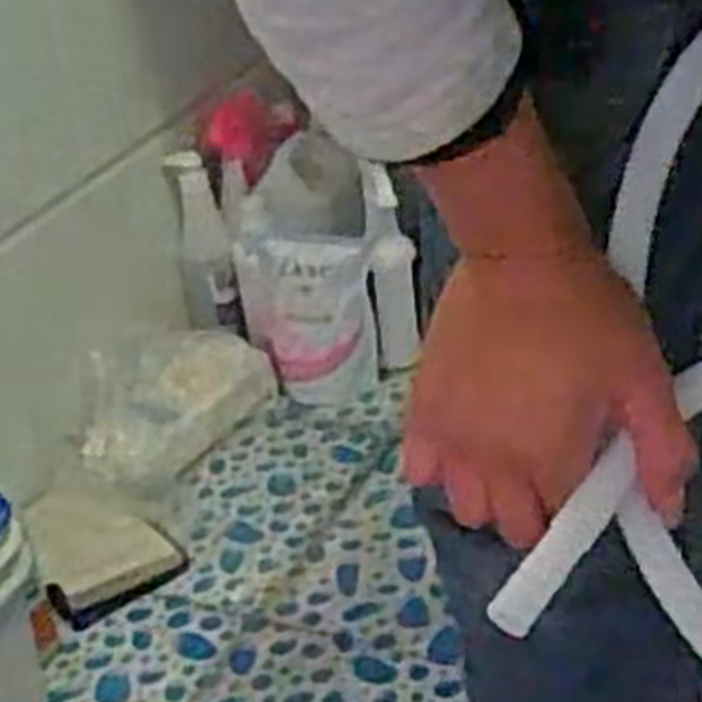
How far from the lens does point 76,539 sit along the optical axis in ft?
4.33

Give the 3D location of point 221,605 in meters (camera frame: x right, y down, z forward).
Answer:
(-0.121, 0.241, 1.241)

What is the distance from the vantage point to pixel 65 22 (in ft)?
4.64

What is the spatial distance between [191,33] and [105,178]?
22.3 cm

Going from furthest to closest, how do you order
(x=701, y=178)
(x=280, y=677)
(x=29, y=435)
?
(x=29, y=435)
(x=280, y=677)
(x=701, y=178)

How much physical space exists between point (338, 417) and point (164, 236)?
0.29 metres

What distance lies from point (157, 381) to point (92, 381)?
2.69 inches

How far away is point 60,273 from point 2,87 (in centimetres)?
19.5

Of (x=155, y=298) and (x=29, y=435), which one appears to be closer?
(x=29, y=435)

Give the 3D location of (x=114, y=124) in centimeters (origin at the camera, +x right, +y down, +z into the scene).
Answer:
(-25.8, -24.7, 147.8)

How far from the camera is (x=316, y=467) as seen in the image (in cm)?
143.4

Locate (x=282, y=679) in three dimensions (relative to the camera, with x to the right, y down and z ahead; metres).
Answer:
(-0.059, 0.286, 1.138)

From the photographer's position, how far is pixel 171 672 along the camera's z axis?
3.799ft

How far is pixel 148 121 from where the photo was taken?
4.986ft

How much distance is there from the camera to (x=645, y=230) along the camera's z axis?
51.7 centimetres

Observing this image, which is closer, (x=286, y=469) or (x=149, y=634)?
(x=149, y=634)

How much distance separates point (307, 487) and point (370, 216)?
1.056 feet

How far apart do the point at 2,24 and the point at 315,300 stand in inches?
16.65

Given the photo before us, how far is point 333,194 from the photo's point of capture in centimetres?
157.3

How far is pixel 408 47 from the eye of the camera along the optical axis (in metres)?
0.41

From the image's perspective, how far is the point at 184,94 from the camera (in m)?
1.56

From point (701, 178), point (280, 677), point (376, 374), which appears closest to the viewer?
point (701, 178)

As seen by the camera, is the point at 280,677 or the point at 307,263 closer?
the point at 280,677
